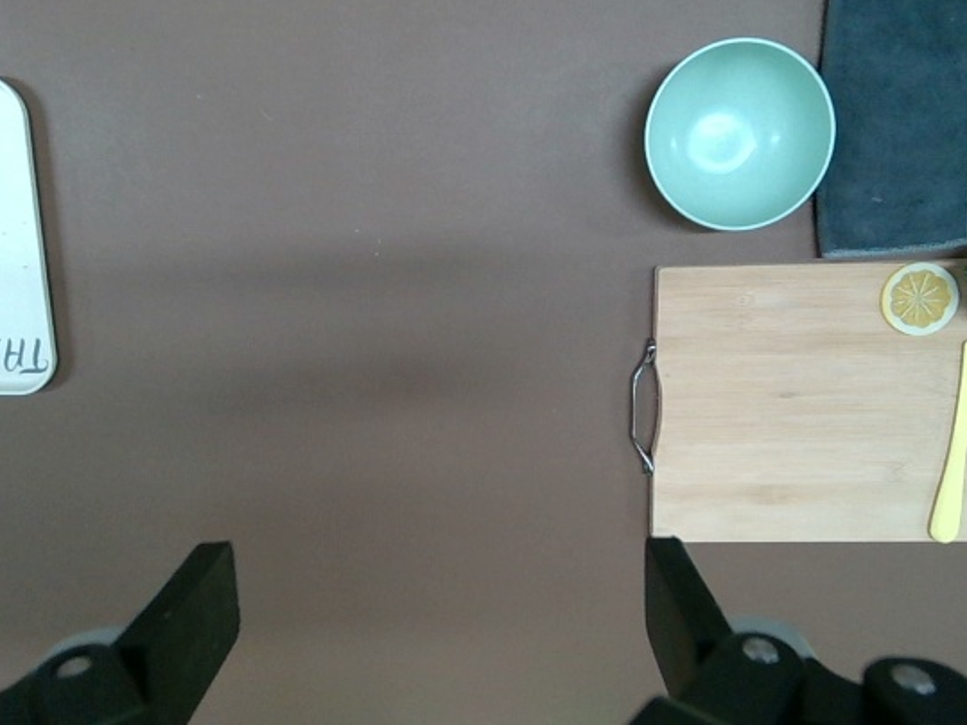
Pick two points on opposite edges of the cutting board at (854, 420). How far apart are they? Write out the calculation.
Actual size ≈ 23.2 cm
Opposite edges: (854, 264), (854, 539)
Apparent size = 539 - 264 = 275 px
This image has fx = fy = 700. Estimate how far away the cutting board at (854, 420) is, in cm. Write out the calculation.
Distance from the camera = focal length * actual size / apparent size = 700 * 23.2 / 275 = 59.1 cm
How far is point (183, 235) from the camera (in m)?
0.57
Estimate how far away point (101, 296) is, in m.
0.58
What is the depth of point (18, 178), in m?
0.56
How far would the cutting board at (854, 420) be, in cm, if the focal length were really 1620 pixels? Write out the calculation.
Distance from the camera = focal length * actual size / apparent size = 1620 * 23.2 / 275 = 136.7 cm
